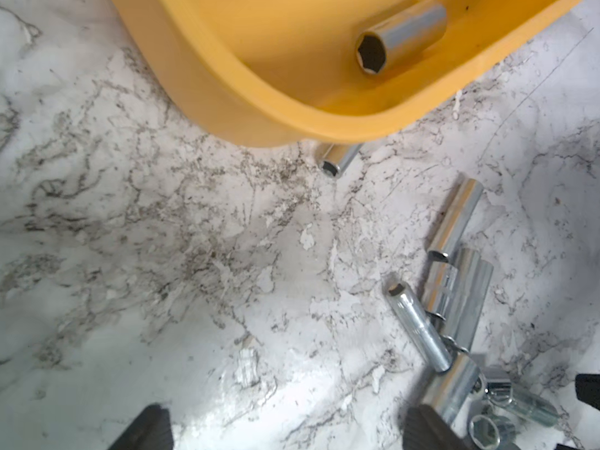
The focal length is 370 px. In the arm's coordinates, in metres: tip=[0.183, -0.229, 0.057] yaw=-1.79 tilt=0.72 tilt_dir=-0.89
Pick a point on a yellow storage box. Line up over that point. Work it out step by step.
Yellow storage box: pixel (200, 64)
Spot straight below the gripper: (218, 367)
Gap right in the image ≈ -0.027 m
Gap up in the image ≈ 0.078 m
Image right, in the arm's axes = (cos(yaw), sin(yaw)) = (cos(-1.79), sin(-1.79)) = (-0.217, -0.976)
Image up, in the arm's axes = (-sin(yaw), cos(yaw)) = (0.976, -0.217)
Move = gap right × image right + gap up × image up = -0.027 × (-0.217, -0.976) + 0.078 × (0.976, -0.217) = (0.082, 0.009) m
Target = tip + move = (0.183, -0.229) + (0.082, 0.009) = (0.265, -0.220) m
Length of the move = √(0.082² + 0.009²) = 0.082 m
Lined up to begin with (within 0.02 m)? 0.082 ≥ 0.02, so no
